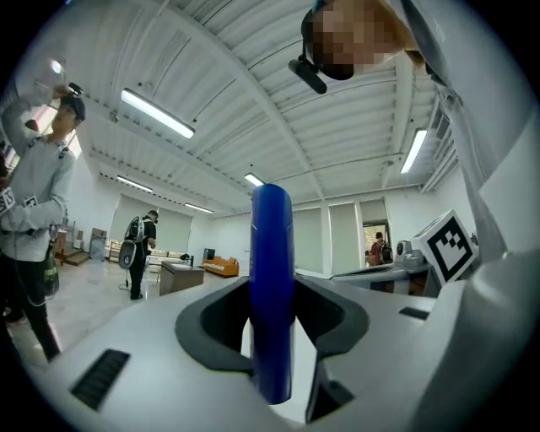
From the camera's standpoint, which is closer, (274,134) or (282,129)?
(282,129)

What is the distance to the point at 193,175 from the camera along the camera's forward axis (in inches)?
120.46

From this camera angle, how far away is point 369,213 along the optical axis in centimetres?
318.1

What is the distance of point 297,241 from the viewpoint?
405.2 cm

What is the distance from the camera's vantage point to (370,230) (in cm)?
307.8

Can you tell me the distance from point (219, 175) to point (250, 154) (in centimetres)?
100.8

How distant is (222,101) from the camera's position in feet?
4.33

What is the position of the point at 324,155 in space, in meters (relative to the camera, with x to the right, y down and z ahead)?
(1.073, -1.160, 2.259)

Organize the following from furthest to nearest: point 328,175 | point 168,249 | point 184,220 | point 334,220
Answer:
point 184,220 > point 168,249 > point 334,220 > point 328,175

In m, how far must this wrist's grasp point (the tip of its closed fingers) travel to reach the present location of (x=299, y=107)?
2.02

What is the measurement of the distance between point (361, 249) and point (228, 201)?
15.514ft

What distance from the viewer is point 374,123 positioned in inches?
54.20

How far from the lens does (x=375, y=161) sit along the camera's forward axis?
7.051 feet

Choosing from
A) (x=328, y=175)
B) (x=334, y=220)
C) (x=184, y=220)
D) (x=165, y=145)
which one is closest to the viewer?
(x=165, y=145)

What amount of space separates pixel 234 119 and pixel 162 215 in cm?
494.3

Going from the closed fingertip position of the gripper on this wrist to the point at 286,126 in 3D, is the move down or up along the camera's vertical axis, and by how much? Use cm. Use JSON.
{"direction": "up", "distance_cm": 133.1}

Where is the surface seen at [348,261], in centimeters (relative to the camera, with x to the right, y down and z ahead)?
(225.0, 134.3, 320.8)

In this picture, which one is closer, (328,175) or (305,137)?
(305,137)

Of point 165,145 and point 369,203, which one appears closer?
point 165,145

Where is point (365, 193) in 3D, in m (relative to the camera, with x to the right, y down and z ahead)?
(2.891, -0.633, 3.284)

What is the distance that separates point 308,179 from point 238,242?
364.5cm

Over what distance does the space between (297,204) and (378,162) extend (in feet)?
8.90

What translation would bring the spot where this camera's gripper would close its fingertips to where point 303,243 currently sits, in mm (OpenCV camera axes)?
(1066, 873, 3837)

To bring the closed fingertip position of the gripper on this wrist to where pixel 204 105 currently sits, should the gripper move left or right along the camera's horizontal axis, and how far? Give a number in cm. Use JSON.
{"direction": "left", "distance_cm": 91.9}

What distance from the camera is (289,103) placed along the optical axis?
1.35 metres

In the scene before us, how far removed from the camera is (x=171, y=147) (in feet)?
6.30

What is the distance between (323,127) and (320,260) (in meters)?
3.39
